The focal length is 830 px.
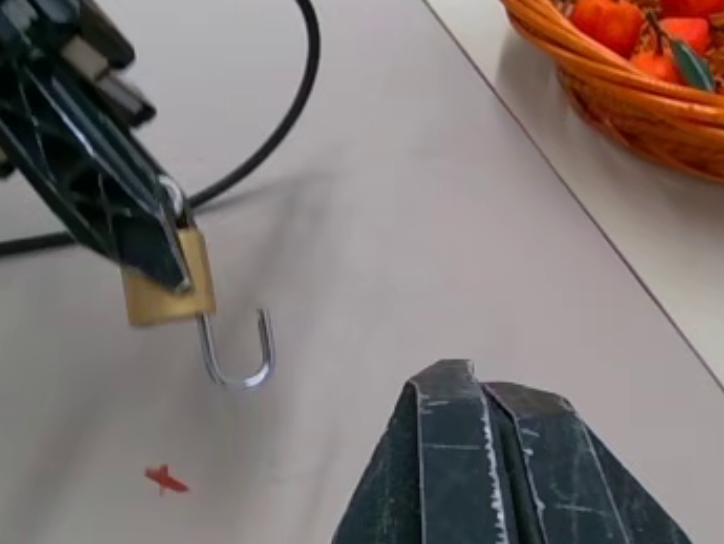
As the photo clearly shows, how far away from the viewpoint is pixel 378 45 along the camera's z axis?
0.493 m

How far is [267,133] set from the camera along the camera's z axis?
16.59 inches

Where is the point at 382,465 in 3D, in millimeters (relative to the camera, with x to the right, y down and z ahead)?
(2, 18, 75)

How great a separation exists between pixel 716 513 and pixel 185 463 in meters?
0.190

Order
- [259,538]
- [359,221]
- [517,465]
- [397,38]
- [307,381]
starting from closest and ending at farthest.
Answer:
[517,465], [259,538], [307,381], [359,221], [397,38]

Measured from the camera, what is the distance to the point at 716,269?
0.383 meters

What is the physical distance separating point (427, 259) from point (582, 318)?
72 mm

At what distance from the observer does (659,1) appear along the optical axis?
501 millimetres

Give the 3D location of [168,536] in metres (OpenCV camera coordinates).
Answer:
(-0.061, 0.084, 0.263)

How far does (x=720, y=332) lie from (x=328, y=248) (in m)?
0.175

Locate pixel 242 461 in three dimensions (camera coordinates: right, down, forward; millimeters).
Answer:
(-41, 65, 286)

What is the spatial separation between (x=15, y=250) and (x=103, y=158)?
0.142 meters

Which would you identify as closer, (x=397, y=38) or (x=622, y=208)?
(x=622, y=208)

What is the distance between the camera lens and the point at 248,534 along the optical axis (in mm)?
266

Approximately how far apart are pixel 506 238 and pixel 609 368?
0.082 metres

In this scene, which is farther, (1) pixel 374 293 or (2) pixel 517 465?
(1) pixel 374 293

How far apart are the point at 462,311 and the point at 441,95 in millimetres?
160

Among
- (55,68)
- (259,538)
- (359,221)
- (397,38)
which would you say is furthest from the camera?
(397,38)

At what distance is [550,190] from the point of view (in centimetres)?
41.3

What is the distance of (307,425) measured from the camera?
0.299 meters

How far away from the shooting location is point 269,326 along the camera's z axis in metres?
0.331

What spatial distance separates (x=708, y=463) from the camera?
304 millimetres

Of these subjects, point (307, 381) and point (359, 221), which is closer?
point (307, 381)
